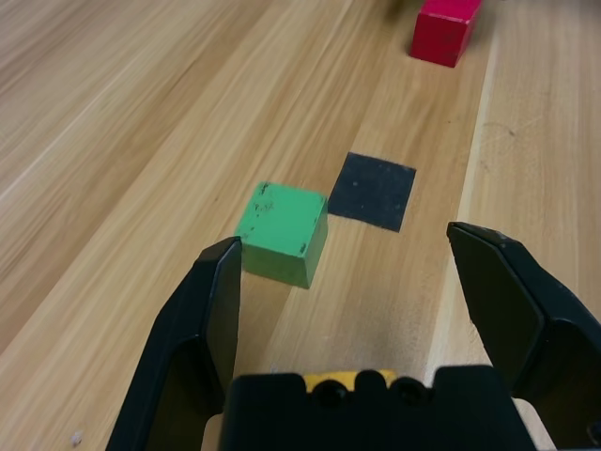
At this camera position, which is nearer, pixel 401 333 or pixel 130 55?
pixel 401 333

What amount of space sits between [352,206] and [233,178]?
0.284 ft

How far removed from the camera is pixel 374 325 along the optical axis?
0.653ft

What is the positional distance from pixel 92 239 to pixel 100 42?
0.731 feet

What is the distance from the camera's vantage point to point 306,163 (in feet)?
0.873

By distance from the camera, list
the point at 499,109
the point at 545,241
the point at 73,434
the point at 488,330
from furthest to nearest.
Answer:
the point at 499,109 → the point at 545,241 → the point at 73,434 → the point at 488,330

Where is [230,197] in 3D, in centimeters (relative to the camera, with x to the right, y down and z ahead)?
(-4.8, -2.0, 25.3)

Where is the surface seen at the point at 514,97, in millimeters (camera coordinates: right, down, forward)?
(168, -102, 290)

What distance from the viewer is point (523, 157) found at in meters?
0.258

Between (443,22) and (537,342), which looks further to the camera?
(443,22)

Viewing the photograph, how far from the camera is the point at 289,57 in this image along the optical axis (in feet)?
1.094

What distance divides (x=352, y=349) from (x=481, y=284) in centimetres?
10.5

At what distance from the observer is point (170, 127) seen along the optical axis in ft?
0.960

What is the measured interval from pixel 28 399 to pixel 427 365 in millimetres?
205

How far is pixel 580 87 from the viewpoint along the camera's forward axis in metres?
0.291

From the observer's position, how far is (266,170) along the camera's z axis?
0.867ft

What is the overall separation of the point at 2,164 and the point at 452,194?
0.328 metres

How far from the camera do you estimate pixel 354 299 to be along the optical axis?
8.18 inches

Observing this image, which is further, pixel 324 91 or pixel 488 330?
pixel 324 91

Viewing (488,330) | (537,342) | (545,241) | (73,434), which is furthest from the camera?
(545,241)

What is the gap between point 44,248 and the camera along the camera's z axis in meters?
0.238

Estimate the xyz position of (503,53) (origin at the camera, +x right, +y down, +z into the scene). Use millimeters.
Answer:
(176, -151, 318)

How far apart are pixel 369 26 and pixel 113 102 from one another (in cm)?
24.1
